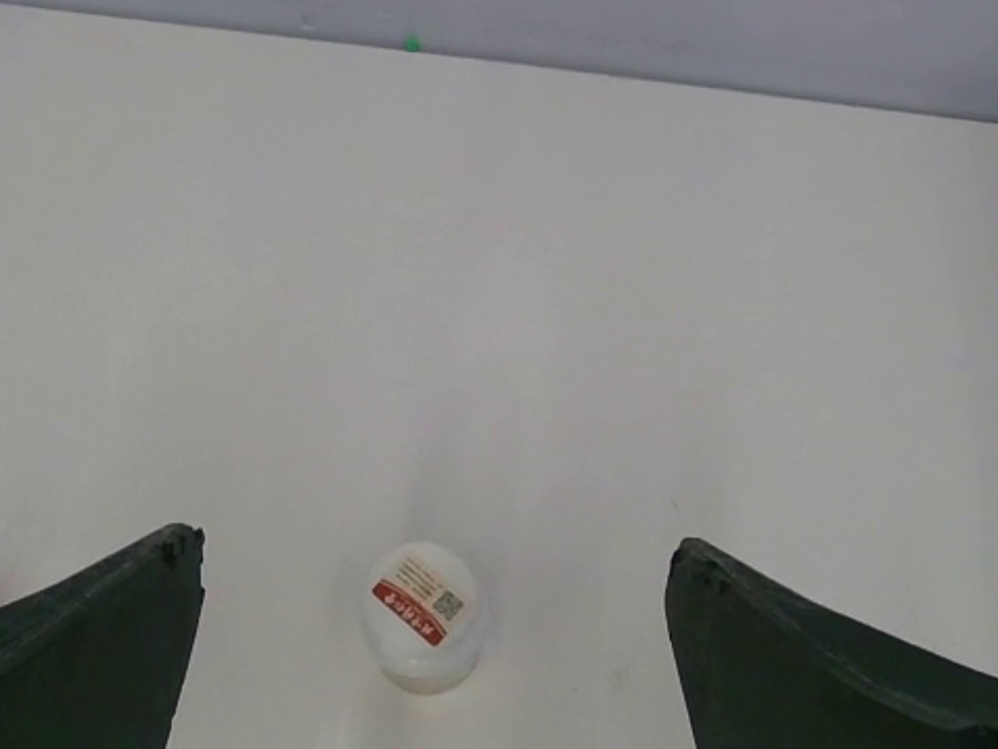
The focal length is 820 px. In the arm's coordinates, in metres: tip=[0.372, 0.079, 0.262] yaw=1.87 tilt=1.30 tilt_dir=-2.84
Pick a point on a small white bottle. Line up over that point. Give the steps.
Small white bottle: at (421, 605)
Spot straight below the gripper: (446, 715)
Error right in the image ≈ -0.007 m
Error up in the image ≈ 0.023 m
Image right, in the arm's axes = (cos(yaw), sin(yaw)) = (cos(1.87), sin(1.87)) = (-0.295, 0.956)
Image up, in the arm's axes = (-sin(yaw), cos(yaw)) = (-0.956, -0.295)
Move = error right * image right + error up * image up = -0.007 * (-0.295, 0.956) + 0.023 * (-0.956, -0.295) = (-0.020, -0.013) m
New position = tip + move = (0.372, 0.079) + (-0.020, -0.013) = (0.352, 0.066) m
Length of the move = sqrt((-0.020)^2 + (-0.013)^2) = 0.024 m
Lined up before moving (within 0.02 m)? 0.024 >= 0.02, so no
